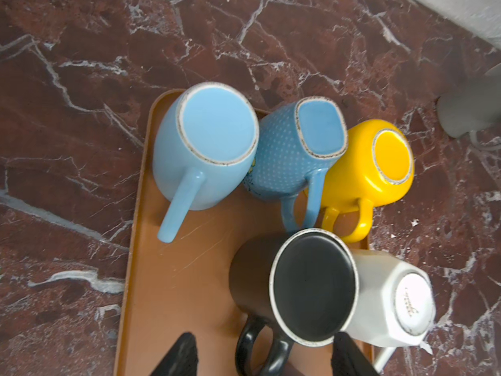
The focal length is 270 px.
**What 3D move in camera directions (left/right, up/down, forward/back) takes the light-blue mug at x=304, y=141 to the position of the white mug at x=392, y=319?**
68 millimeters to the right, 129 millimeters down, 3 millimeters back

**From the camera's view, compared with the black mug at x=294, y=279, is the orange tray at x=176, y=299 right or left?**
Left

**Is the orange tray at x=176, y=299 located up or down from the light-blue mug at x=304, y=141, as seen in the picture?**
Down

